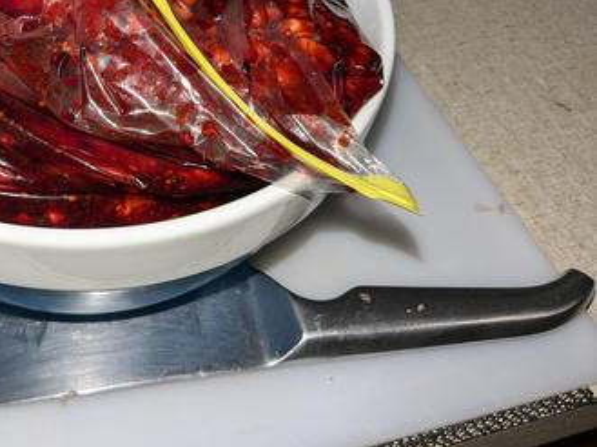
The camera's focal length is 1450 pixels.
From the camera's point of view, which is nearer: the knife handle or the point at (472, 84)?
the knife handle
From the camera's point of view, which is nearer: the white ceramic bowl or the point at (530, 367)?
the white ceramic bowl
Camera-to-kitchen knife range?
around 63.6 cm
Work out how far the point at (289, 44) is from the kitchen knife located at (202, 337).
around 13.6 cm
